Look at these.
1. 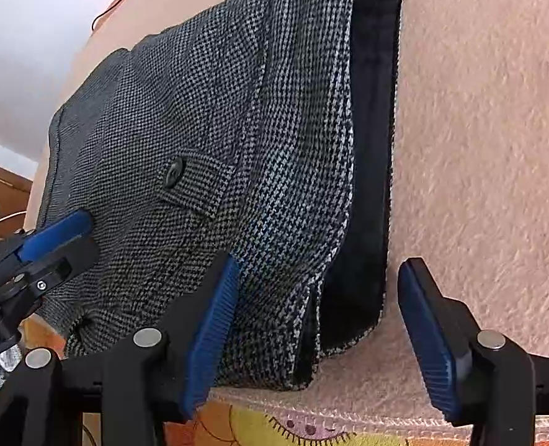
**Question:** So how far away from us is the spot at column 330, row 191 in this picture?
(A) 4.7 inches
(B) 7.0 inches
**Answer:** (A)

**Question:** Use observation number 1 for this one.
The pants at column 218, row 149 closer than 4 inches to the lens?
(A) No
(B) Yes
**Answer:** (A)

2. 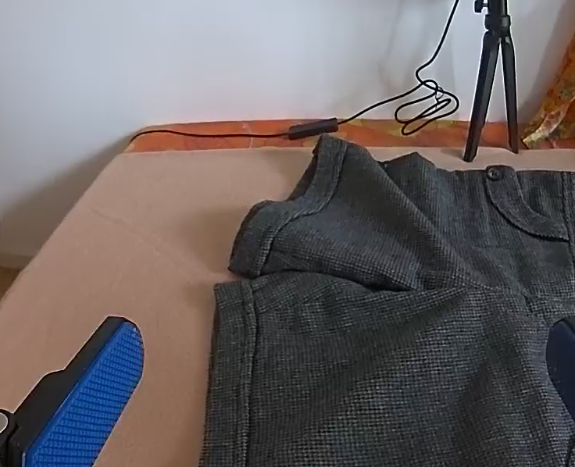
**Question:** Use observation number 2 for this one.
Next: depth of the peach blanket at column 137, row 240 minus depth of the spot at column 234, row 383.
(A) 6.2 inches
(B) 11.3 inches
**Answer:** (A)

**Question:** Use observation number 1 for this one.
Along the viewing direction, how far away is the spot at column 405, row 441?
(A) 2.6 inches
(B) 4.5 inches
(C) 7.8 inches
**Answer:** (B)

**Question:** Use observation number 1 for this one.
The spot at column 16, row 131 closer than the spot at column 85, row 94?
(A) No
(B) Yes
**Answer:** (A)

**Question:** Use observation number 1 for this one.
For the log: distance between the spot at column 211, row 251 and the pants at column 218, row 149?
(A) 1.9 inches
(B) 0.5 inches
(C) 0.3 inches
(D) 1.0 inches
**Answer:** (A)

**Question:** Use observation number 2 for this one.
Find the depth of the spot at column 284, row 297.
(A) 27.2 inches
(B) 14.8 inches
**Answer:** (B)

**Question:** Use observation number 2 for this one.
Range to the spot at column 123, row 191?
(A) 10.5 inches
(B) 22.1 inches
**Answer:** (B)

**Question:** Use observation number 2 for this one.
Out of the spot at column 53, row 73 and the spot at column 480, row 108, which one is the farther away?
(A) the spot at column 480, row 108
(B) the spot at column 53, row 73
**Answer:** (B)

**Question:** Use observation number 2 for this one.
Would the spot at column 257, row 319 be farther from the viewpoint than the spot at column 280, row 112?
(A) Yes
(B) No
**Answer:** (B)

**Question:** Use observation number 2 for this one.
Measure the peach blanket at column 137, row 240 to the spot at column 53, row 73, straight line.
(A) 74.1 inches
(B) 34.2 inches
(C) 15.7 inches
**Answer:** (C)

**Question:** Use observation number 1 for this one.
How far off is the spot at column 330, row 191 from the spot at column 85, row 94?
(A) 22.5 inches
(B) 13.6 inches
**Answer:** (B)

